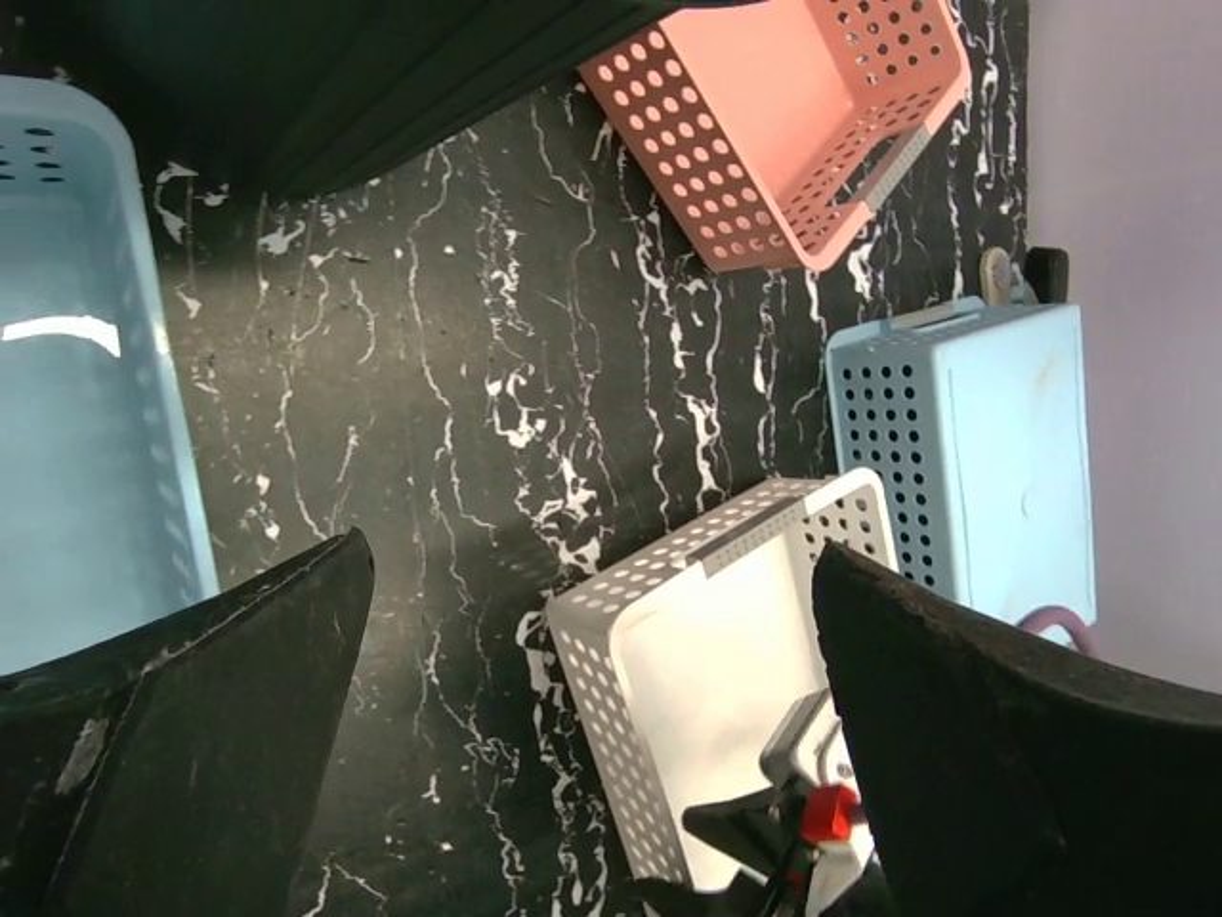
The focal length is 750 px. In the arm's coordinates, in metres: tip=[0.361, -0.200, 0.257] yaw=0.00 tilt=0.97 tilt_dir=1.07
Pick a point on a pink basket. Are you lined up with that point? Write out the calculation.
Pink basket: pixel (749, 109)
Spot straight below the gripper: (301, 477)
Offset right in the image ~ 0.275 m
Offset up in the image ~ 0.224 m
Image right, in the arm's axes = (cos(yaw), sin(yaw)) = (cos(0.00), sin(0.00)) = (1.000, 0.000)
Image up, in the arm's axes = (-sin(yaw), cos(yaw)) = (0.000, 1.000)
Move = offset right * image right + offset up * image up = 0.275 * (1.000, 0.000) + 0.224 * (0.000, 1.000) = (0.275, 0.224) m
Goal = tip + move = (0.361, -0.200) + (0.275, 0.224) = (0.636, 0.024) m
Distance to move = sqrt(0.275**2 + 0.224**2) = 0.355 m
Lined up (within 0.02 m)? 0.355 >= 0.02, so no
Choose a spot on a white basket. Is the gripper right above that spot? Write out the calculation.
White basket: pixel (690, 650)
Spot straight below the gripper: (301, 477)
Offset right in the image ~ 0.235 m
Offset up in the image ~ -0.123 m
Image right, in the arm's axes = (cos(yaw), sin(yaw)) = (cos(0.00), sin(0.00)) = (1.000, 0.000)
Image up, in the arm's axes = (-sin(yaw), cos(yaw)) = (0.000, 1.000)
Move = offset right * image right + offset up * image up = 0.235 * (1.000, 0.000) + (-0.123) * (0.000, 1.000) = (0.235, -0.123) m
Goal = tip + move = (0.361, -0.200) + (0.235, -0.123) = (0.596, -0.323) m
Distance to move = sqrt(0.235**2 + (-0.123)**2) = 0.265 m
Lined up (within 0.02 m)? 0.265 >= 0.02, so no
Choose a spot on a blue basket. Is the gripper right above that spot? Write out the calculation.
Blue basket: pixel (104, 530)
Spot straight below the gripper: (301, 477)
Offset right in the image ~ -0.079 m
Offset up in the image ~ -0.018 m
Image right, in the arm's axes = (cos(yaw), sin(yaw)) = (cos(0.00), sin(0.00)) = (1.000, 0.000)
Image up, in the arm's axes = (-sin(yaw), cos(yaw)) = (0.000, 1.000)
Move = offset right * image right + offset up * image up = -0.079 * (1.000, 0.000) + (-0.018) * (0.000, 1.000) = (-0.079, -0.018) m
Goal = tip + move = (0.361, -0.200) + (-0.079, -0.018) = (0.282, -0.218) m
Distance to move = sqrt((-0.079)**2 + (-0.018)**2) = 0.081 m
Lined up (within 0.02 m)? 0.081 >= 0.02, so no
